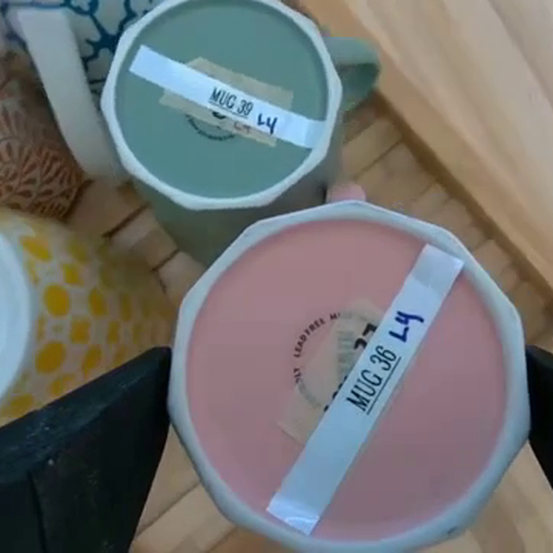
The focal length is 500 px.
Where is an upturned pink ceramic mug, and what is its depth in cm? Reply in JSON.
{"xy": [351, 377], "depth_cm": 10.2}
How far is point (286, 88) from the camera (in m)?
0.147
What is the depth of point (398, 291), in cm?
10.6
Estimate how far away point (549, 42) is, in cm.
26.0
